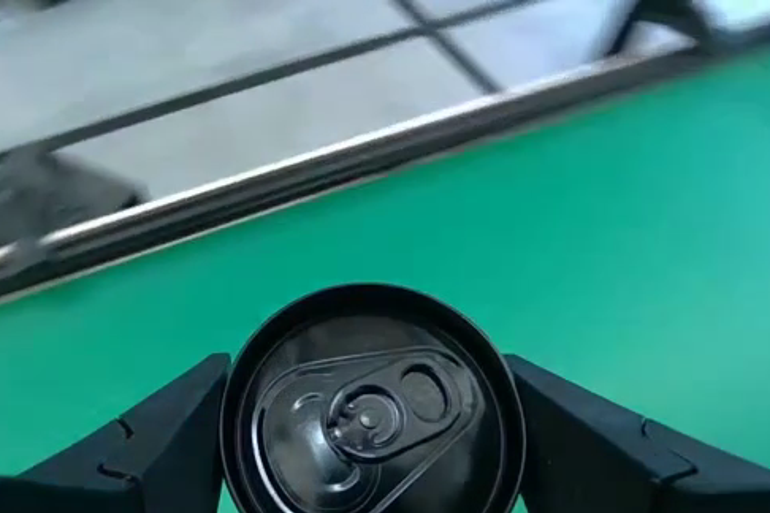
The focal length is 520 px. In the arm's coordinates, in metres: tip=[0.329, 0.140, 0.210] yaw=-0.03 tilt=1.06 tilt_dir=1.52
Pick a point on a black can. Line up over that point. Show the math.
Black can: at (371, 426)
Spot straight below the gripper: (363, 379)
Gap right in the picture ≈ -0.001 m
Gap up in the picture ≈ -0.016 m
Picture right, in the arm's axes = (cos(yaw), sin(yaw)) = (cos(-0.03), sin(-0.03)) = (1.000, -0.030)
Picture up, in the arm's axes = (-sin(yaw), cos(yaw)) = (0.030, 1.000)
Move = gap right × picture right + gap up × picture up = -0.001 × (1.000, -0.030) + (-0.016) × (0.030, 1.000) = (-0.001, -0.016) m
Target = tip + move = (0.329, 0.140) + (-0.001, -0.016) = (0.328, 0.124) m
Length of the move = √((-0.001)² + (-0.016)²) = 0.016 m
Lined up before moving (within 0.02 m)? 0.016 < 0.02, so yes
